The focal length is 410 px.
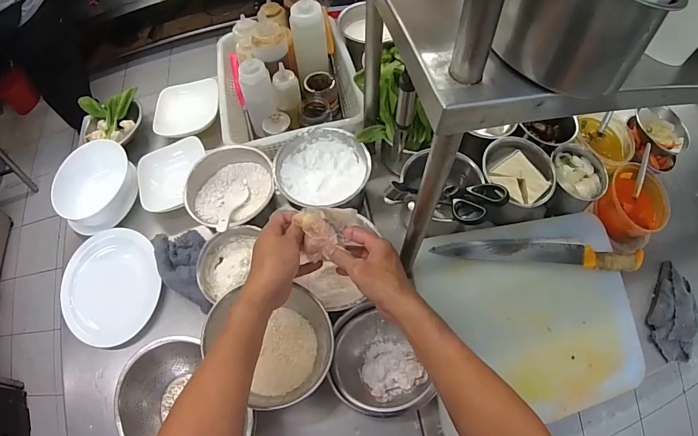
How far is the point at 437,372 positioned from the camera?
0.432 metres

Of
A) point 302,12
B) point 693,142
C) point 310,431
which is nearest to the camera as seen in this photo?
point 310,431

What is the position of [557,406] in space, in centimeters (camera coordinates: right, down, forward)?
(33.7, 29.8, 54.9)

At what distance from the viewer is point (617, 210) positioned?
649 mm

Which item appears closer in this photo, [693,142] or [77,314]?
[77,314]

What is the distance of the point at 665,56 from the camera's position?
0.301m

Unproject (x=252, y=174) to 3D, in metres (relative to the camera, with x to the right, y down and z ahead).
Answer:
(-0.174, -0.079, 0.727)

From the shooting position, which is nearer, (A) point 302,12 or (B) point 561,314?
(B) point 561,314

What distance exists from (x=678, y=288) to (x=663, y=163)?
293mm

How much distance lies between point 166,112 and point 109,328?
46.2 cm

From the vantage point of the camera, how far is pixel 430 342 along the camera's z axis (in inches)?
17.45

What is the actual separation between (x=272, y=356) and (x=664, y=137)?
3.065ft

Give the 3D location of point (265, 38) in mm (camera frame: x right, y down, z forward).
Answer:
(-142, -314, 660)

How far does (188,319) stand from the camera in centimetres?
67.6

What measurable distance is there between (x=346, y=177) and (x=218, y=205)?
22.9 cm

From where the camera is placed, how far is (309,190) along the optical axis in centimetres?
71.8

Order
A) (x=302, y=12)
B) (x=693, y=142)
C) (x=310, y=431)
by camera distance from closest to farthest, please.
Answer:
(x=310, y=431) < (x=302, y=12) < (x=693, y=142)

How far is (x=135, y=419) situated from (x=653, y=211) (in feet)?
3.366

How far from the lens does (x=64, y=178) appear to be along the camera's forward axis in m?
0.702

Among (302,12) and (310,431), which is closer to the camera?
(310,431)

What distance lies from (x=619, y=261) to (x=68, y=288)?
1.040 metres

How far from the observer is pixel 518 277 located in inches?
25.63

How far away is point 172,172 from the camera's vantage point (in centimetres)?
76.3
